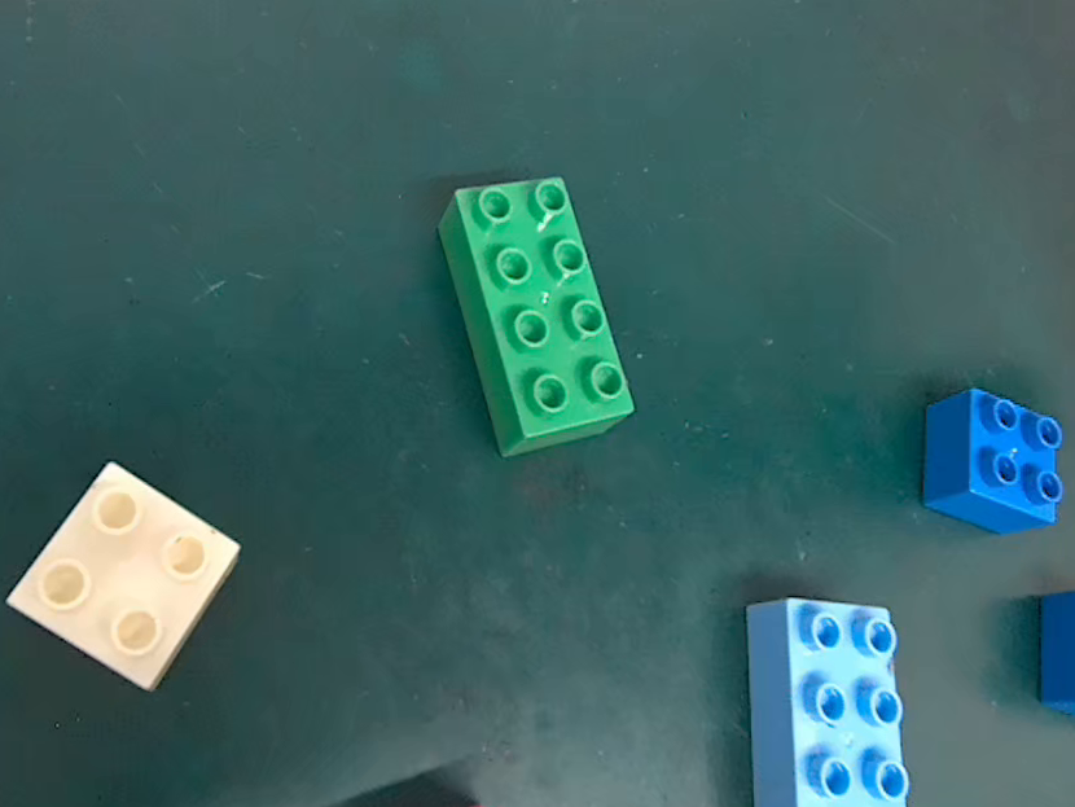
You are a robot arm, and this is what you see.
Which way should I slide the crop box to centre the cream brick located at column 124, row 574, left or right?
Left
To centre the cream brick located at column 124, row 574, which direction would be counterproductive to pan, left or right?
Right
